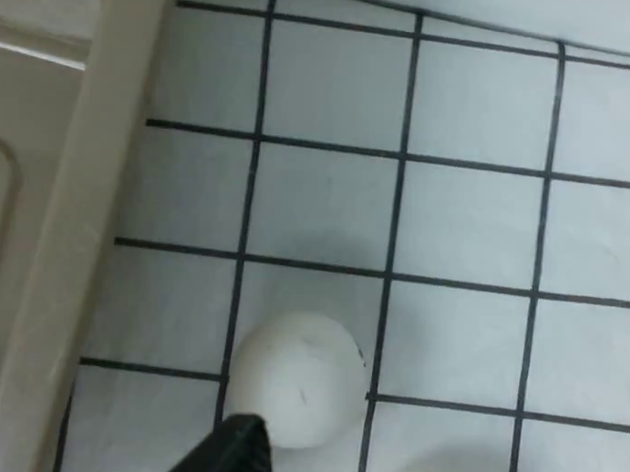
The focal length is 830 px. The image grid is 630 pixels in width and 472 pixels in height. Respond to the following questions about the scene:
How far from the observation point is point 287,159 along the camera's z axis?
0.890 ft

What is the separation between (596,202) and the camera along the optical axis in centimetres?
25.7

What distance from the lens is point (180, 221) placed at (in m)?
0.27

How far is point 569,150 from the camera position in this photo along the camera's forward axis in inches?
10.23

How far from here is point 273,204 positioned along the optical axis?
271 mm

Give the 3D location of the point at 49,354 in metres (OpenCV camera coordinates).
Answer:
(-0.055, 0.025, 0.183)

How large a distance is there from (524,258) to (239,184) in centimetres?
9.5

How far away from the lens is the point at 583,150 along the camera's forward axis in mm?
259

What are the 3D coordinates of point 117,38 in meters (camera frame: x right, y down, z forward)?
(-0.041, -0.042, 0.186)

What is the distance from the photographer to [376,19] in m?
0.27

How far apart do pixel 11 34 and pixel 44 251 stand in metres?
0.12

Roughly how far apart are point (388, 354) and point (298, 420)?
0.04m

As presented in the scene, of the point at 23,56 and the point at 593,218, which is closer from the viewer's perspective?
the point at 593,218

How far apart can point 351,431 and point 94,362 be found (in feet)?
0.28

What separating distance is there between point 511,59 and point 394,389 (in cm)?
11.3

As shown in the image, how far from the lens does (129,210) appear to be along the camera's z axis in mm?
277

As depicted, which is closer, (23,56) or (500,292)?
(500,292)

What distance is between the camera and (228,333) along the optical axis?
0.27 m

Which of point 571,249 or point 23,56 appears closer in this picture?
point 571,249

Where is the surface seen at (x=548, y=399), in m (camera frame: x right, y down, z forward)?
(0.073, 0.052, 0.254)

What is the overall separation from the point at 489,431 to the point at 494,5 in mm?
136
